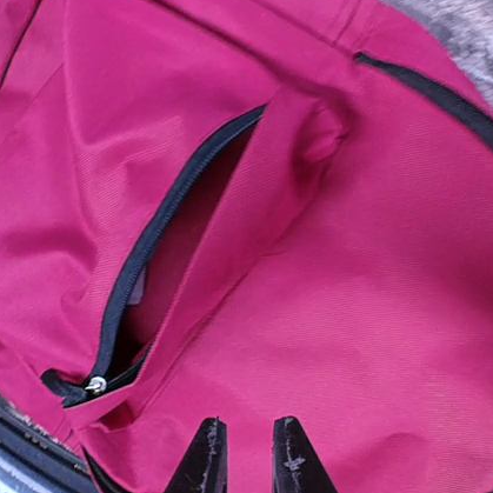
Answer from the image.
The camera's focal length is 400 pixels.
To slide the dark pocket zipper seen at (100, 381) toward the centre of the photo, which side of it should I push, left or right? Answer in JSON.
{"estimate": "left"}
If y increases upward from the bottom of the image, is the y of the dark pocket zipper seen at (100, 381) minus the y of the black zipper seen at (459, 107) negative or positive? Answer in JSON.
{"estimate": "negative"}
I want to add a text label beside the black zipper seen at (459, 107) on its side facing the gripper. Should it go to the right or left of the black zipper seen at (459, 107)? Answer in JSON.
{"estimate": "left"}
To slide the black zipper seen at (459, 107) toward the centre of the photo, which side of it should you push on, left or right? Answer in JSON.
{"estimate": "right"}
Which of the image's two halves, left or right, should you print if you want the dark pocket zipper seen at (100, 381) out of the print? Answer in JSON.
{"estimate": "right"}
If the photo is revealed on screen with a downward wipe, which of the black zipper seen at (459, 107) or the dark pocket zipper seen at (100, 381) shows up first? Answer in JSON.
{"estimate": "the black zipper"}
